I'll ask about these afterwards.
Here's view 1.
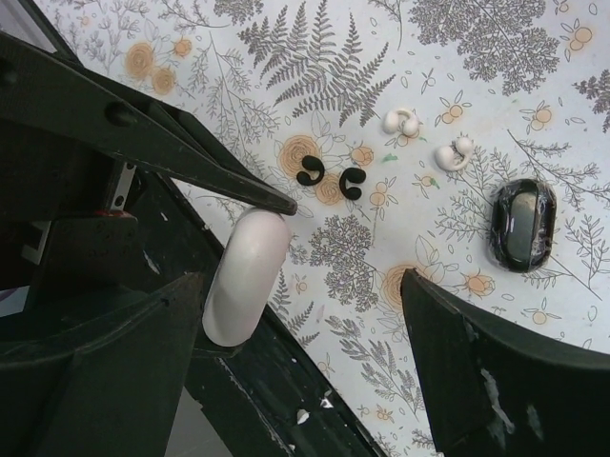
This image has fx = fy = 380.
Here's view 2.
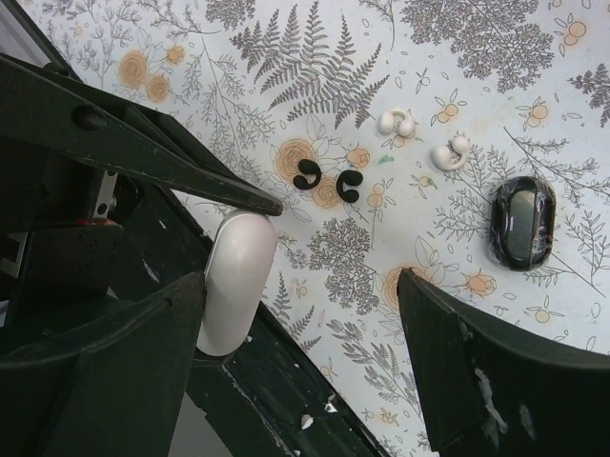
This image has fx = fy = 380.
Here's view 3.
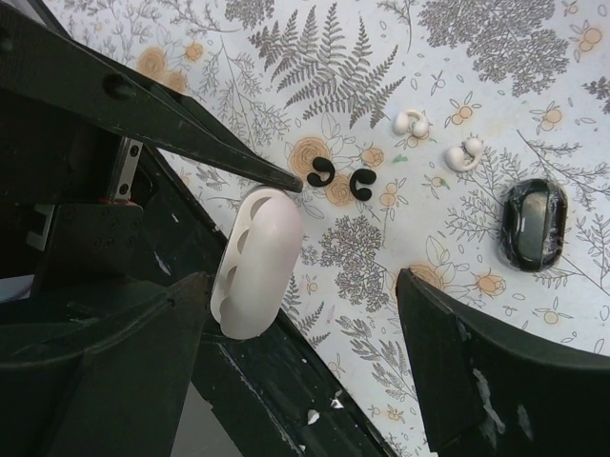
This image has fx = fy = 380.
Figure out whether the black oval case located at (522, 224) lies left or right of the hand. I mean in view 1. right
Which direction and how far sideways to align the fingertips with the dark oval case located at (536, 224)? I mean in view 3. right 6.3 inches
